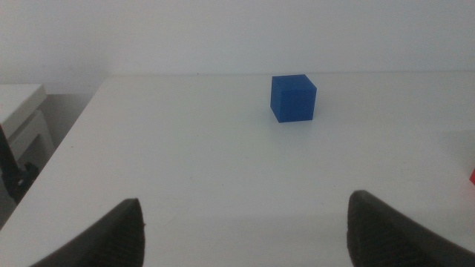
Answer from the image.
Width-wise, the blue cube at (x=292, y=96) comes in at six centimetres.
